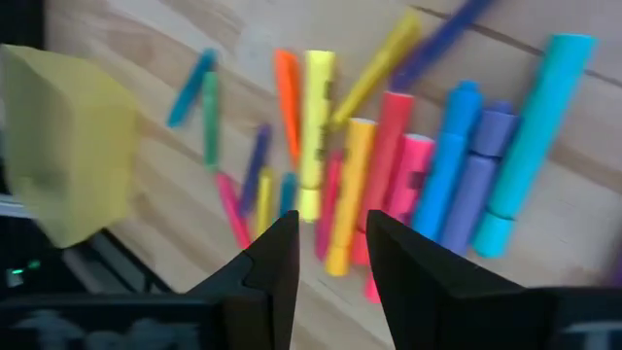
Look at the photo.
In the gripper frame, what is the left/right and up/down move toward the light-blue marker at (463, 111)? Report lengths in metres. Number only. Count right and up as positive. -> 0.072, 0.027
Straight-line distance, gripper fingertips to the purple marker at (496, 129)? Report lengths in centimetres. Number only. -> 11.1
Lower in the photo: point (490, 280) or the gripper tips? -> point (490, 280)
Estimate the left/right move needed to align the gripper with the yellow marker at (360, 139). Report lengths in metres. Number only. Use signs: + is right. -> 0.021
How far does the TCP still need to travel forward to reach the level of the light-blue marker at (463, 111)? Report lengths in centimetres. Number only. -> 7.5
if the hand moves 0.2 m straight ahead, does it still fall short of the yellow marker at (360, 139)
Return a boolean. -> false
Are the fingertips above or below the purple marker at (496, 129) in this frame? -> below
